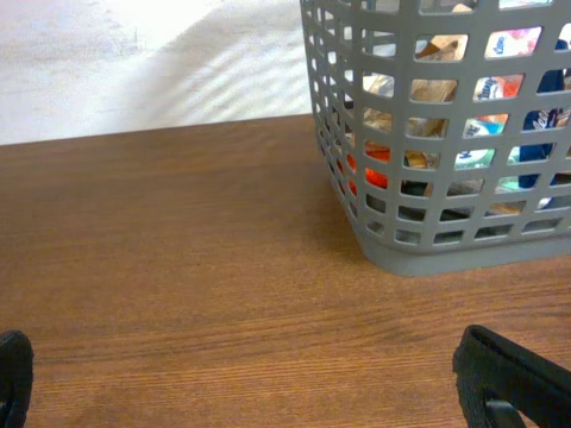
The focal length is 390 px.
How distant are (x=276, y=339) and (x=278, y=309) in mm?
28

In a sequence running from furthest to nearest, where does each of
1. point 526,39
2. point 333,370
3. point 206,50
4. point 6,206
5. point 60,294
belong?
1. point 206,50
2. point 6,206
3. point 60,294
4. point 333,370
5. point 526,39

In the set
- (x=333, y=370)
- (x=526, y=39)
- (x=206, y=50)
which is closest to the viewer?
(x=526, y=39)

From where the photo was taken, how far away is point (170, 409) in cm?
24.5

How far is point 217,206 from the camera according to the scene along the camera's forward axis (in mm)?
425

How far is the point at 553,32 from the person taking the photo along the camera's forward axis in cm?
19.8

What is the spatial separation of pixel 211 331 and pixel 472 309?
0.20 metres

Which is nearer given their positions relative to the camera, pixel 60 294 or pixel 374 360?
pixel 374 360

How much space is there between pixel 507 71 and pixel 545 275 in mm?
194

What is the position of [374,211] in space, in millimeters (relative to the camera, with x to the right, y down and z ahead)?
(67, -2, 300)

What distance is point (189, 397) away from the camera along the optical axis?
251mm

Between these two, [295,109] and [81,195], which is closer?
[81,195]

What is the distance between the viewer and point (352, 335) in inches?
11.24

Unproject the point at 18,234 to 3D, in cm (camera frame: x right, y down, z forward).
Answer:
(-29.1, 2.3, 40.1)

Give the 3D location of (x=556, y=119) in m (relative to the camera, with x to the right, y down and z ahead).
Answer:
(0.171, -0.060, 0.253)

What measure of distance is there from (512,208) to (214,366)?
242mm

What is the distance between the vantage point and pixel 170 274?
344 mm

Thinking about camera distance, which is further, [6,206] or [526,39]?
[6,206]

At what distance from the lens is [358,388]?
0.25 metres

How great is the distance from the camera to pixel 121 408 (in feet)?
0.81

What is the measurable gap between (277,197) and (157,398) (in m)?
0.24

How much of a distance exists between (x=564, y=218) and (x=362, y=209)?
0.15 metres

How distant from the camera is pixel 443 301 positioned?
0.31 m
